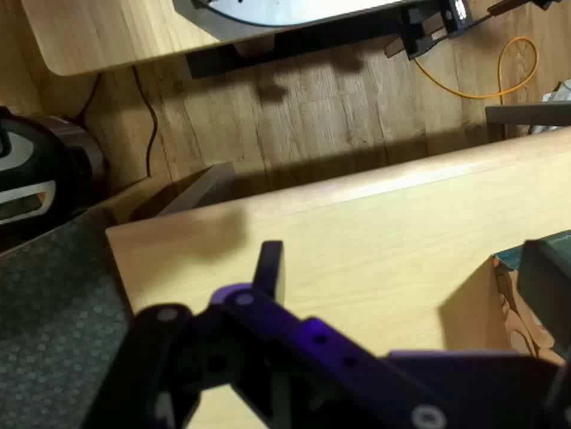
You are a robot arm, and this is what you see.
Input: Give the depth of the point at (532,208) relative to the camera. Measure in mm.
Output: ~515mm
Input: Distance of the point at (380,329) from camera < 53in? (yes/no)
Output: yes
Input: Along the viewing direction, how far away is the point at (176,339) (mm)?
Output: ~101mm
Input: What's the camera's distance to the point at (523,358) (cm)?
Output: ~9cm
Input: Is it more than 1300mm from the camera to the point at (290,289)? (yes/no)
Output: no
